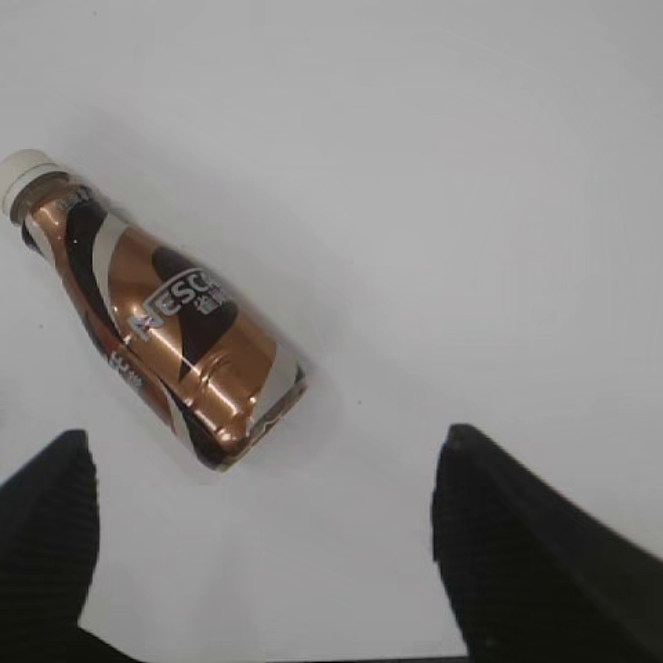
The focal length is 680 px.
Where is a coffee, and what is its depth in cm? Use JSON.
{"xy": [162, 325], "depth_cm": 26.7}
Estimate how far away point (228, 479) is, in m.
0.315
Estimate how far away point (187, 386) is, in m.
0.263
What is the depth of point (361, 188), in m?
0.322
